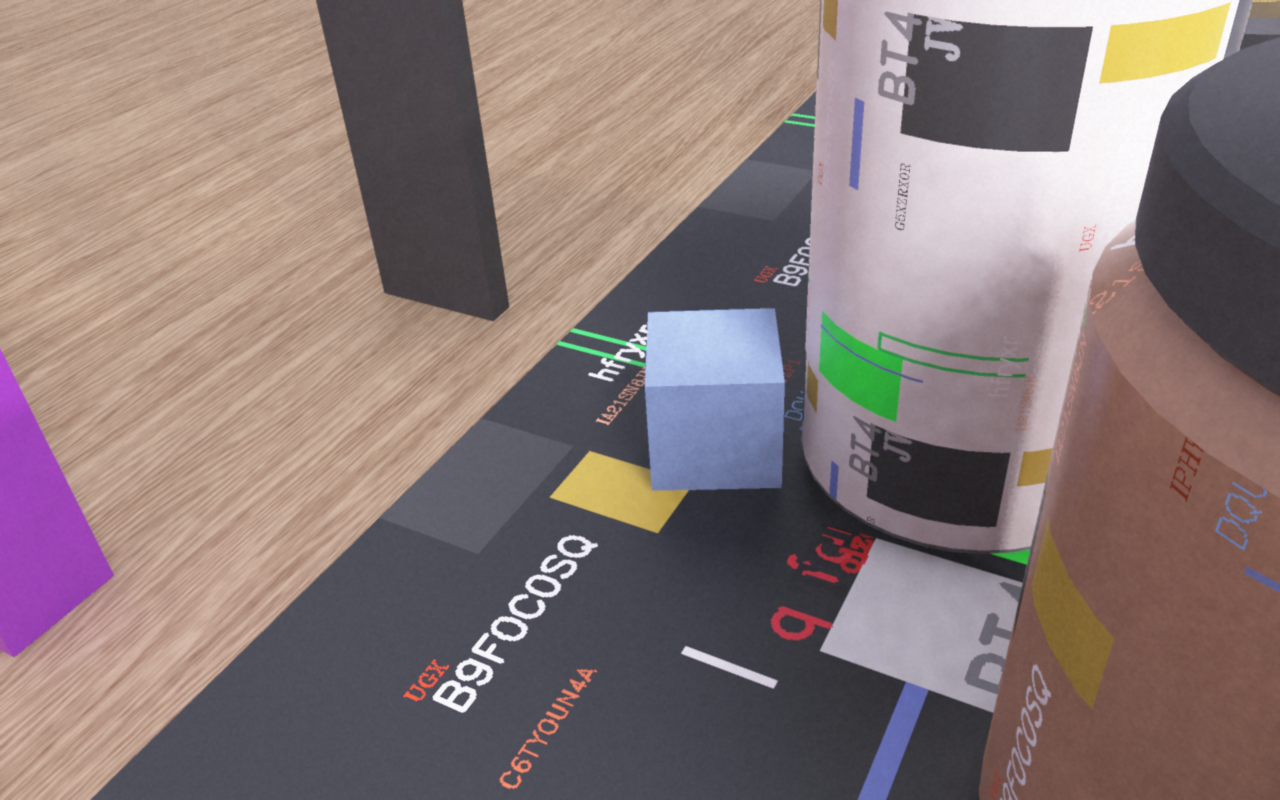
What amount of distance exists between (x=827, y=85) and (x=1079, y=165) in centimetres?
4.3

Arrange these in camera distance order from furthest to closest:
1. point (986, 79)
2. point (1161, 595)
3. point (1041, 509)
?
1. point (986, 79)
2. point (1041, 509)
3. point (1161, 595)

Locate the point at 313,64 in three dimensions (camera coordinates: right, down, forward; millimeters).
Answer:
(-929, -954, 3035)

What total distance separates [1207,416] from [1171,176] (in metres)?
0.02

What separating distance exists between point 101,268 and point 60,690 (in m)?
1.11

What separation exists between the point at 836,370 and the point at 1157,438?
4.17 inches

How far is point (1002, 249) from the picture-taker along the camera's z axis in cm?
16.7

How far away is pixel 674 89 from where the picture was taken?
2719mm

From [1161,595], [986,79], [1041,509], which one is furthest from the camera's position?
[986,79]

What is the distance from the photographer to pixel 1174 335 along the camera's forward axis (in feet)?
0.32

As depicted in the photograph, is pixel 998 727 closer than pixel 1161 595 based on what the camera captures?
No

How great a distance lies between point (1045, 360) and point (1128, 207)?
2.8cm

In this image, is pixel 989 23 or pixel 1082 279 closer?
pixel 989 23

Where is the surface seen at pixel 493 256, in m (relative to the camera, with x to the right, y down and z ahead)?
(-0.250, -0.245, 1.822)

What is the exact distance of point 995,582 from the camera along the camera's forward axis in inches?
8.08

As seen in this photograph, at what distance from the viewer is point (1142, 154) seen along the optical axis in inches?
6.22

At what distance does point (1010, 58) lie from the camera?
150mm

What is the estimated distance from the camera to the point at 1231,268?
8.8 centimetres

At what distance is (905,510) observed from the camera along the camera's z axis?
205 mm

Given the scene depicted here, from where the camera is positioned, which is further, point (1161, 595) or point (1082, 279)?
point (1082, 279)

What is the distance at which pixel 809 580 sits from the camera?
0.684 ft

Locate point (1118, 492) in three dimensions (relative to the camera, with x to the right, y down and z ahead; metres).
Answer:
(0.047, 0.009, 0.104)

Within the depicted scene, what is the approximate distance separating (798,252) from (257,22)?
352.3 cm
